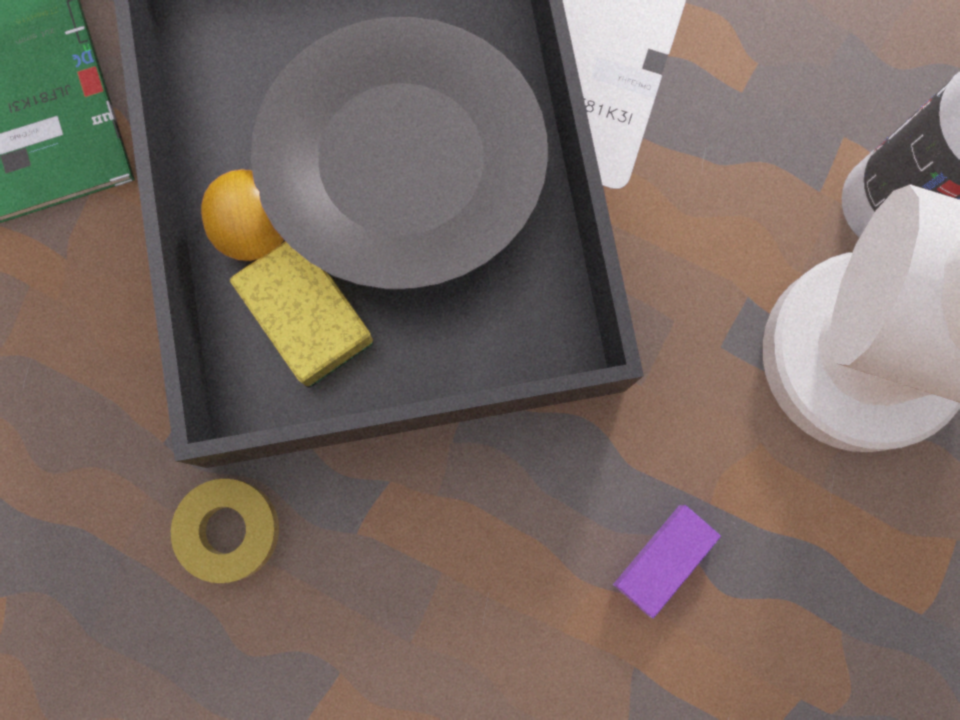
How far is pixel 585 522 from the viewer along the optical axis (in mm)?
676

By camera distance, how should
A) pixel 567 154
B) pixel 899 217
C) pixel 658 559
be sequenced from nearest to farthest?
1. pixel 899 217
2. pixel 658 559
3. pixel 567 154

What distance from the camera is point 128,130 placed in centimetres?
71.8

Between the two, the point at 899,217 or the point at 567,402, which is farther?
the point at 567,402

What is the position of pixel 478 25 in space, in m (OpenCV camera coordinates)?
(-0.001, -0.254, 0.734)

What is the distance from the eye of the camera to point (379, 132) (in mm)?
675

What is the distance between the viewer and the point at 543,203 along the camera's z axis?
0.711m

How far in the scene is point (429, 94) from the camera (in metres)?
0.683

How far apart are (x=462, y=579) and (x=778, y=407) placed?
255 mm

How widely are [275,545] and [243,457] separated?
6.6 centimetres

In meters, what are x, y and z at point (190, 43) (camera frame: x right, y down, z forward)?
(-0.218, -0.238, 0.727)

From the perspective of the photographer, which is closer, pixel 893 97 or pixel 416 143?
pixel 416 143

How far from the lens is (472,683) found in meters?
0.656

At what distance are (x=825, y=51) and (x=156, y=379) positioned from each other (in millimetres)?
555

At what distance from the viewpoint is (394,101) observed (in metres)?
0.681

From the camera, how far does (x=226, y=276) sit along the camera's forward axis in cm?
69.8

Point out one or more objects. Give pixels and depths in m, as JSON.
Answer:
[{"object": "plate", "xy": [399, 152], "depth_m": 0.672}]

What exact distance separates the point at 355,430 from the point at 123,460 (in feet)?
0.596
